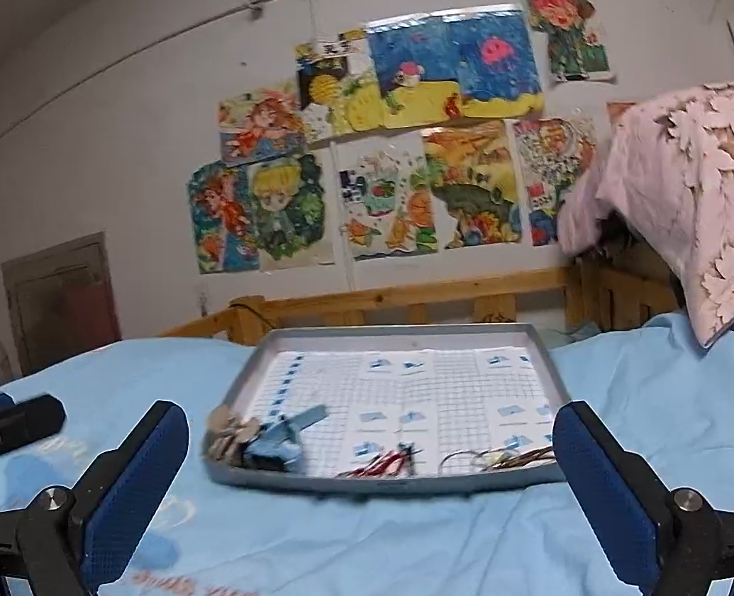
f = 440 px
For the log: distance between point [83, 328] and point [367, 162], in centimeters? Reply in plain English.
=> The real-world distance between point [83, 328] and point [367, 162] is approximately 145.2 cm.
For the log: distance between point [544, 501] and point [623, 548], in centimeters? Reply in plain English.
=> The real-world distance between point [544, 501] and point [623, 548] is approximately 27.2 cm.
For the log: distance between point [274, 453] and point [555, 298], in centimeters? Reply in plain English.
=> The real-world distance between point [274, 453] and point [555, 298] is approximately 104.7 cm.
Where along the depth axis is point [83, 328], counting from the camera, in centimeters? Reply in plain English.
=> The range from the camera to point [83, 328] is 167.3 cm.
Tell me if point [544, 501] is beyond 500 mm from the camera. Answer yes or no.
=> no
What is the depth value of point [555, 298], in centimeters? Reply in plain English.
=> Measured from the camera, point [555, 298] is 119.0 cm away.
